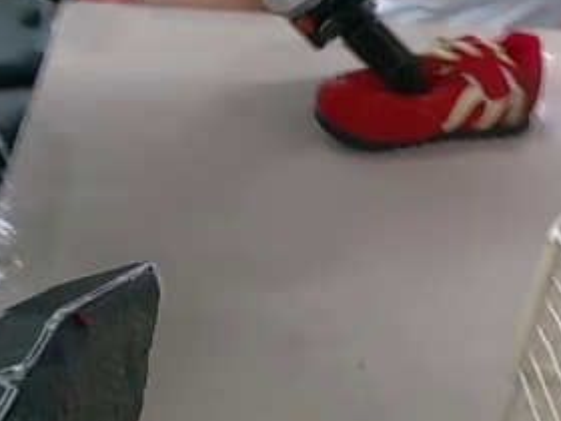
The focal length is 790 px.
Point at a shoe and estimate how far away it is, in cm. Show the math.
Location: (485, 85)
Opposite edges: (316, 105), (539, 81)
Size in the image = √((539 - 316)² + (105 - 81)²) = 224 px
True size ≈ 14.8 cm
Depth = focal length · true size / size in the image = 790 · 14.8 / 224 = 52.2 cm
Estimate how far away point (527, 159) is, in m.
0.516
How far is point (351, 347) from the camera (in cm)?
35.0
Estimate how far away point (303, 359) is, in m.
0.341
